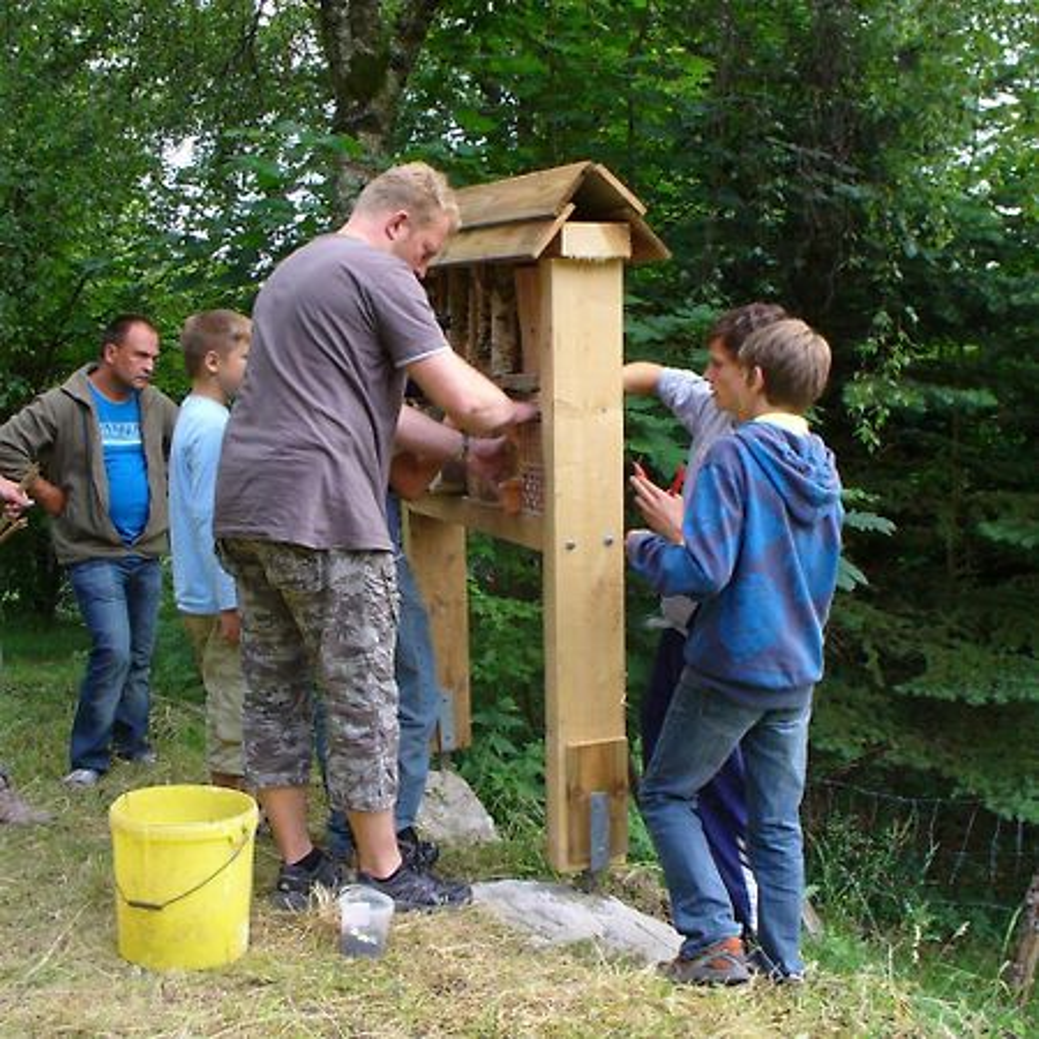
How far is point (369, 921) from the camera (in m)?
3.41
